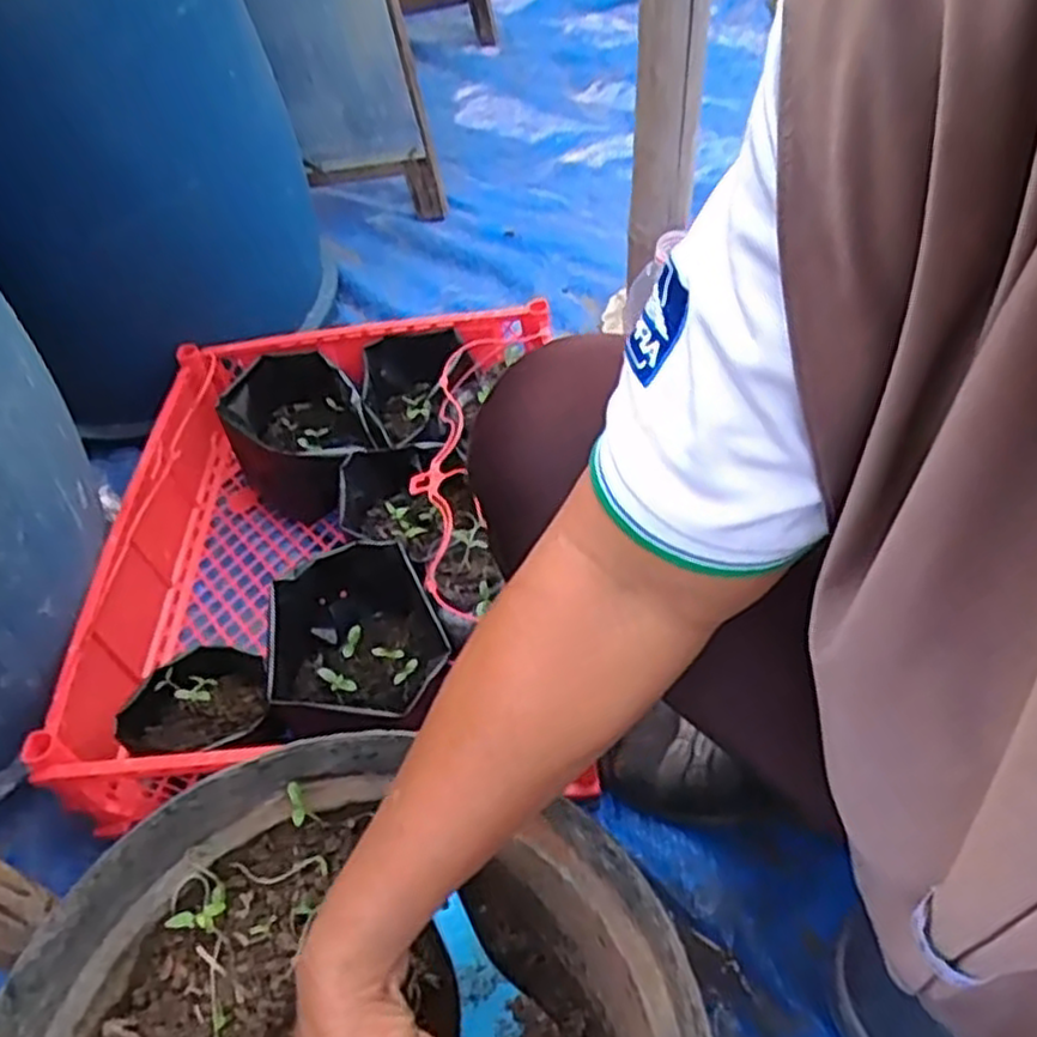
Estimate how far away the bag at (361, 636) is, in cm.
71.2
